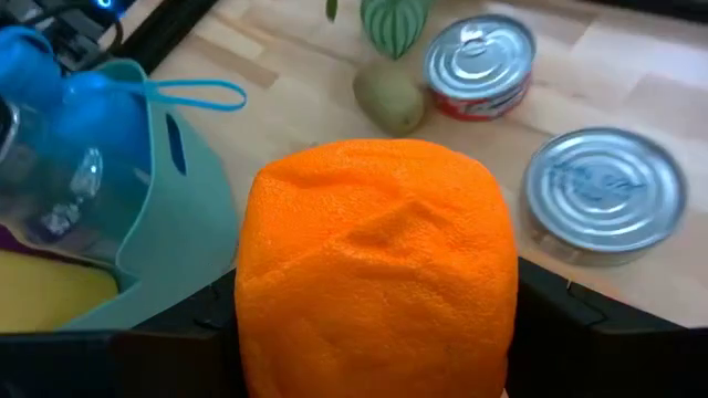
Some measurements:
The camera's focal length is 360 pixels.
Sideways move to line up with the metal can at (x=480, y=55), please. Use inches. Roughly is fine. 4 inches right
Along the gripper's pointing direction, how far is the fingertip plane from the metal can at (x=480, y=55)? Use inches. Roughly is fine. Approximately 8 inches
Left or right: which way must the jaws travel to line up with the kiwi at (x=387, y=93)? Right
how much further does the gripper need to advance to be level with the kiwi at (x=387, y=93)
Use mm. Approximately 201 millimeters
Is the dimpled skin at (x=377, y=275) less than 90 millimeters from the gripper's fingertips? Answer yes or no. Yes
